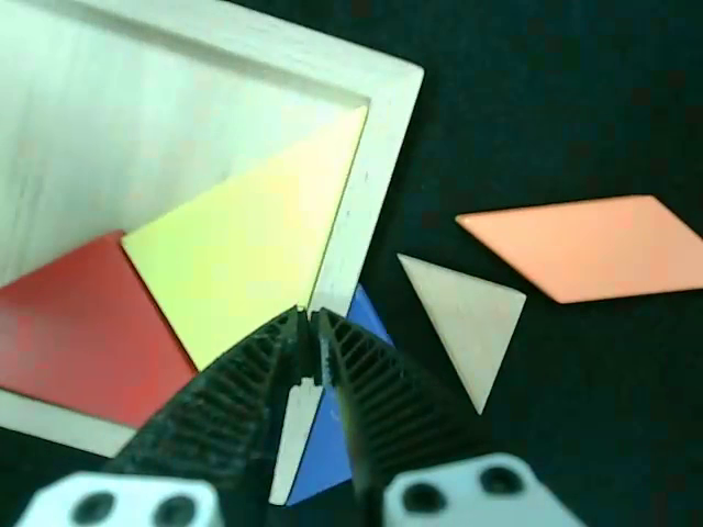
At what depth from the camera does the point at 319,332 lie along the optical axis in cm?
12.3

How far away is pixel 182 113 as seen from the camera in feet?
0.43

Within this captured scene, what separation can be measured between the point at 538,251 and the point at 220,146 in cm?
8.8

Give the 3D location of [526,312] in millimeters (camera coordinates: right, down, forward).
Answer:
(50, 16, 139)

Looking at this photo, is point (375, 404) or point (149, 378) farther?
point (149, 378)

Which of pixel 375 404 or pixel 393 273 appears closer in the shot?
pixel 375 404

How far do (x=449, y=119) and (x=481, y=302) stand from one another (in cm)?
4.9

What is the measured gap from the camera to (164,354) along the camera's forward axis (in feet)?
0.45

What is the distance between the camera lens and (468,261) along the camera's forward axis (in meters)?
0.14

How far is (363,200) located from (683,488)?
130 millimetres

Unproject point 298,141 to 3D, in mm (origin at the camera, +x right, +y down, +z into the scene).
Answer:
(-12, -30, 130)

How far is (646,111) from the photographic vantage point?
13.0 centimetres

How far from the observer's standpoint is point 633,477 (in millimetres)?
148

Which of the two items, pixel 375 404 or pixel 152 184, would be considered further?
pixel 152 184

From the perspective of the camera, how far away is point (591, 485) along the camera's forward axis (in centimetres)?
14.8

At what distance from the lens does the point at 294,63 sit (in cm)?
12.7

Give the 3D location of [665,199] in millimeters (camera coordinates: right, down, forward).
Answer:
(85, -15, 134)

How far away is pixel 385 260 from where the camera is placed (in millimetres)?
137

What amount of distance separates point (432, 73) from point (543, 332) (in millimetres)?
77

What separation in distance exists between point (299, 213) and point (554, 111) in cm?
7.1

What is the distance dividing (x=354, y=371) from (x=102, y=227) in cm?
8.2
